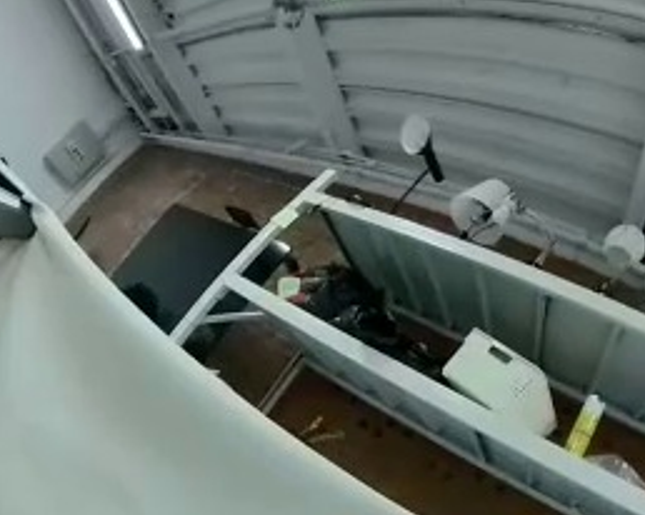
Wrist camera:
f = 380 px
The picture puts the point at (533, 186) at a depth of 1.89 m.
Compared with the point at (433, 456), the point at (463, 81) is farther from the lens by 0.59 m.
Measured from the camera, the point at (413, 208) is 2.23 m away.
